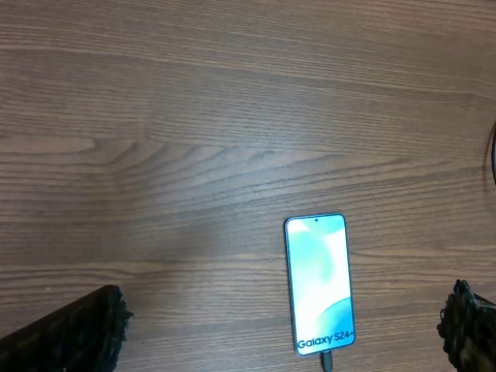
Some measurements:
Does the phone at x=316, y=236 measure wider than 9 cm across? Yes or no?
No
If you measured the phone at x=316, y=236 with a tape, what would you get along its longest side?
15.8 cm
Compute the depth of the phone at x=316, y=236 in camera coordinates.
39.6 cm
